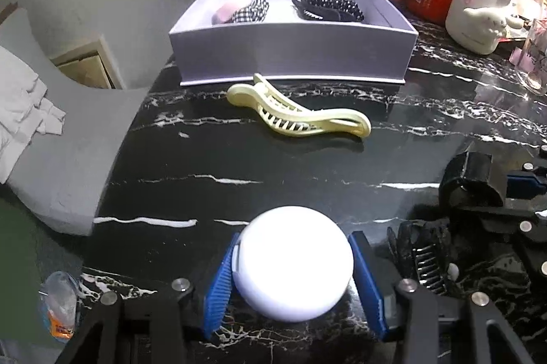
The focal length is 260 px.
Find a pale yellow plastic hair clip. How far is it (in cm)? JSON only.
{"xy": [299, 116], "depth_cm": 17.2}
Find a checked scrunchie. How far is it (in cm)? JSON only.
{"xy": [250, 11], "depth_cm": 25.2}
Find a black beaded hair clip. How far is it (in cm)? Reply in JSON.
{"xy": [328, 8], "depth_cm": 28.7}
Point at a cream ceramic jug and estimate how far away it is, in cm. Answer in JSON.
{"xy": [482, 2], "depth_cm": 22.1}
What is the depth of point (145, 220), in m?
0.147
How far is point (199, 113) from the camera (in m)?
0.202
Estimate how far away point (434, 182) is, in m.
0.168
